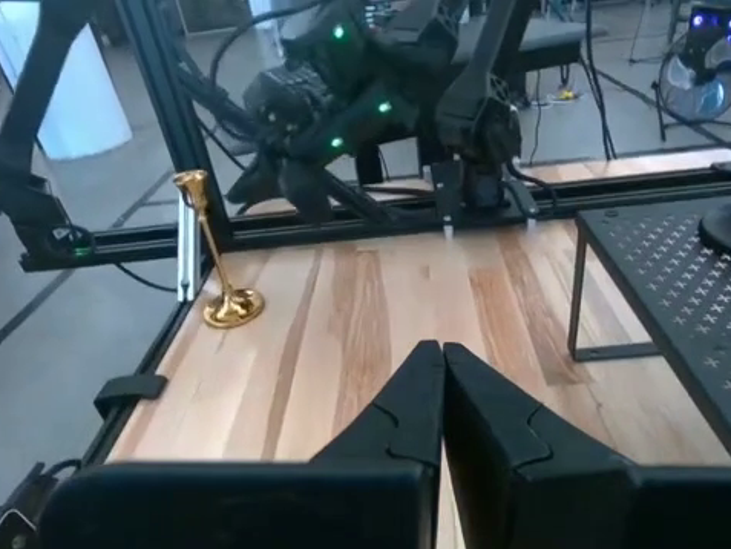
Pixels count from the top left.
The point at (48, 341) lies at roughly 2.16 m from the camera.
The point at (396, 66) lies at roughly 0.50 m from the camera.
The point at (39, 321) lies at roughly 2.30 m from the camera.
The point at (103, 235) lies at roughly 0.75 m from the camera.
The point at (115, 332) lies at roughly 2.14 m from the camera.
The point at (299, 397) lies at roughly 0.44 m from the camera.
